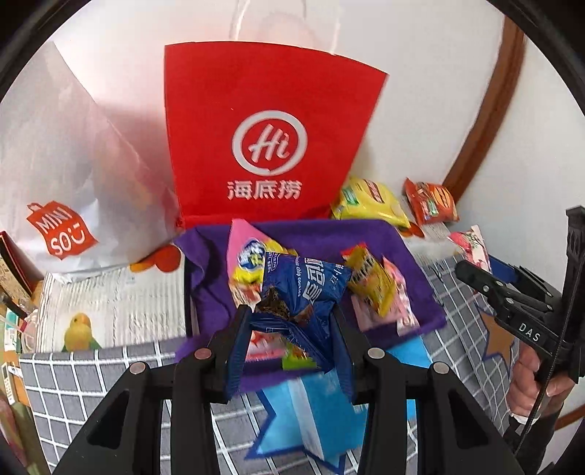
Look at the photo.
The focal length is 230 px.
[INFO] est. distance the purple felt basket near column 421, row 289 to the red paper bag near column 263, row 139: 299 millimeters
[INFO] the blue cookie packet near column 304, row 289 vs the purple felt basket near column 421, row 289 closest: The blue cookie packet
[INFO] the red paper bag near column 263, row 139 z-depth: 223 millimeters
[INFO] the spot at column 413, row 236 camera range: 430 millimeters
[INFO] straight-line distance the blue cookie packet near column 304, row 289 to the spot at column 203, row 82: 200 millimeters
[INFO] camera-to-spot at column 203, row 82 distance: 151 millimeters
